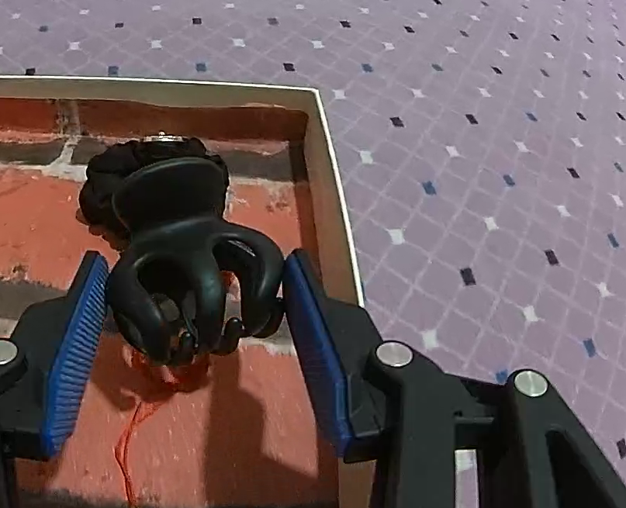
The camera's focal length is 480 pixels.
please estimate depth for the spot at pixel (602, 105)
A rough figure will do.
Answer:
32 centimetres.
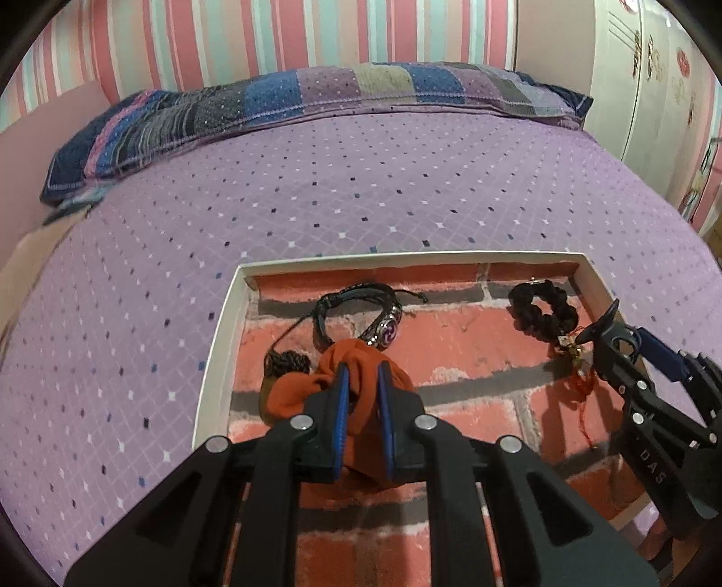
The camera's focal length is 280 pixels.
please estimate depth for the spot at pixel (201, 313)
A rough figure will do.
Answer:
23 centimetres.
